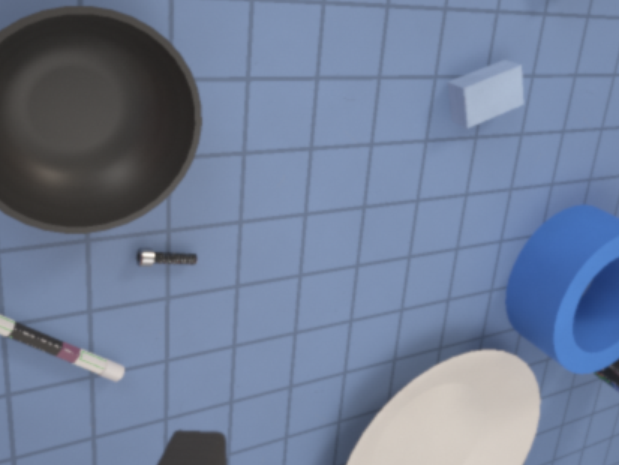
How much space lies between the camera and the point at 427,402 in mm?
499

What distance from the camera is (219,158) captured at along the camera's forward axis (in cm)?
35.7

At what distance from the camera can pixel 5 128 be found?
30.2cm

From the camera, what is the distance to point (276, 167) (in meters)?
0.373

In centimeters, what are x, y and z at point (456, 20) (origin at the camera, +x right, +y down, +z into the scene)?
(8.1, -11.7, 38.7)

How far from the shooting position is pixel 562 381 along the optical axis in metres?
0.575

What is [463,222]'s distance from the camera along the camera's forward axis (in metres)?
0.451

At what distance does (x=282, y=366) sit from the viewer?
16.91 inches

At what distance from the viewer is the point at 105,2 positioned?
304 mm

